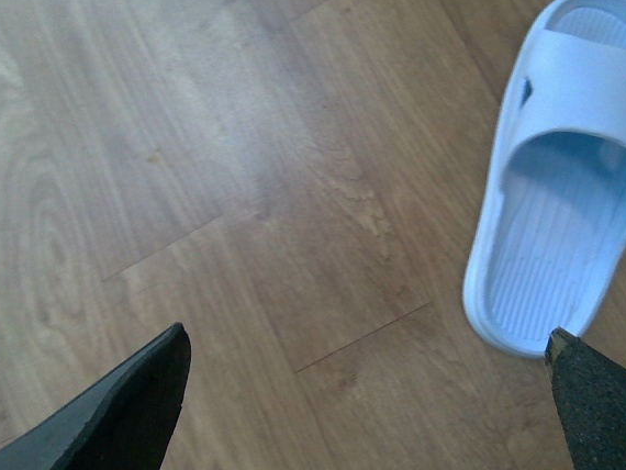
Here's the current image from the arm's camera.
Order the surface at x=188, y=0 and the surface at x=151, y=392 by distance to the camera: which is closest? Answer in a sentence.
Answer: That would be the surface at x=151, y=392.
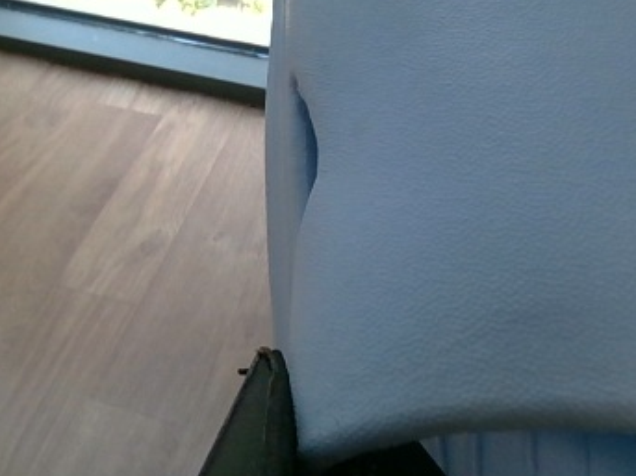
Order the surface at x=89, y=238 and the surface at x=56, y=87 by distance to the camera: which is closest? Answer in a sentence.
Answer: That would be the surface at x=89, y=238.
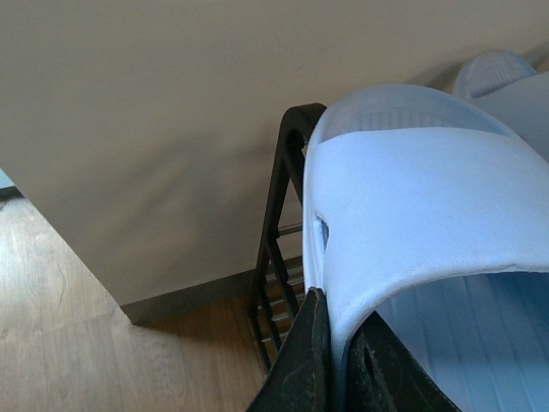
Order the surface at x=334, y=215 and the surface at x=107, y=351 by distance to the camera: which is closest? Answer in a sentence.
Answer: That would be the surface at x=334, y=215.
